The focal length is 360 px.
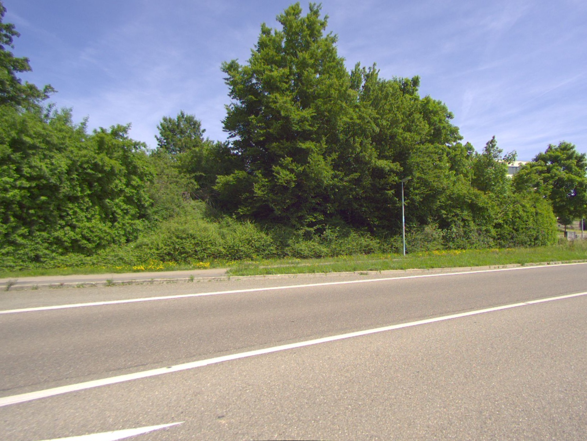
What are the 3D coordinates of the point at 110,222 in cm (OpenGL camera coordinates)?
(-693, -9, -1370)

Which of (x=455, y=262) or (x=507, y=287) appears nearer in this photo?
(x=507, y=287)

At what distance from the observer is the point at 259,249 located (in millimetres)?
16421

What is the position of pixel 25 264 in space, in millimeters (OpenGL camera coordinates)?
(-8497, -1344, -11435)

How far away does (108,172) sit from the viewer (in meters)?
12.7

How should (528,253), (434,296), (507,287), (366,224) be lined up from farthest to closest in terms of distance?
(366,224) > (528,253) > (507,287) > (434,296)

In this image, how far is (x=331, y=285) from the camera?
869cm

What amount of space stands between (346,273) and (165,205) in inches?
384

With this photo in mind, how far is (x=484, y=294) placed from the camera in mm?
7721

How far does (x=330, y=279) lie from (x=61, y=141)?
10.1 metres

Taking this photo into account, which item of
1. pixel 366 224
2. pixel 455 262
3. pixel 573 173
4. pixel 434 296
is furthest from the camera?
pixel 573 173

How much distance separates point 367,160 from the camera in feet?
61.9

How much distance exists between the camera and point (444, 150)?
27.4 meters

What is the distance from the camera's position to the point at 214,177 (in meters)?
20.0

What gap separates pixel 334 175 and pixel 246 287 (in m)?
11.8

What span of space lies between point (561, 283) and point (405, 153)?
12.7 meters

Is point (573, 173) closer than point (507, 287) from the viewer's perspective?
No

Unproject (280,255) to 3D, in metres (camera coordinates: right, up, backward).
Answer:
(-0.62, -1.60, -16.97)

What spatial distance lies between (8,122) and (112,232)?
4.49 meters

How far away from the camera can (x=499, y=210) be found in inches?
1104

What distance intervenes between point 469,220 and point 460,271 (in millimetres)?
15137

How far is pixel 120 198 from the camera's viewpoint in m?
13.7

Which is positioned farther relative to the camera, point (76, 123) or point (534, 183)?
point (534, 183)
